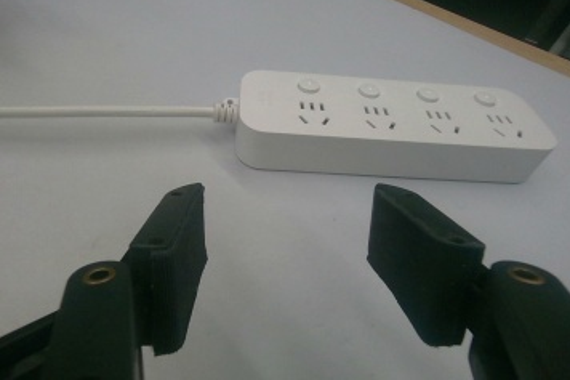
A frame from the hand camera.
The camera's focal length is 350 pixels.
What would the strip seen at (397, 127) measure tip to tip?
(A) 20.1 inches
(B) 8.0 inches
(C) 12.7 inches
(B)
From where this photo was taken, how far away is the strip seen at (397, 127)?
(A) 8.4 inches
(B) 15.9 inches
(A)
